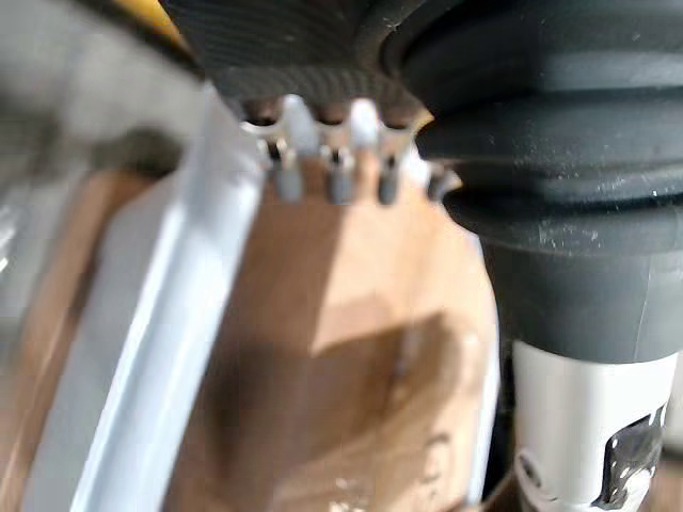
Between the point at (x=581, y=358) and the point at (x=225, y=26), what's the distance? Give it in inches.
That's roughly 3.9 inches.
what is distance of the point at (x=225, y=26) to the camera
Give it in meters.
Roughly 0.069 meters from the viewpoint.
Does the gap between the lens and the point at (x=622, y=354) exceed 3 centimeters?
yep
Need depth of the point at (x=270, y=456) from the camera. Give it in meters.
Around 0.132 meters.
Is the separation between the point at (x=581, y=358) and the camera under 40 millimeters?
nope
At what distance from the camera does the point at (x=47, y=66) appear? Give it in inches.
It's roughly 16.7 inches from the lens.
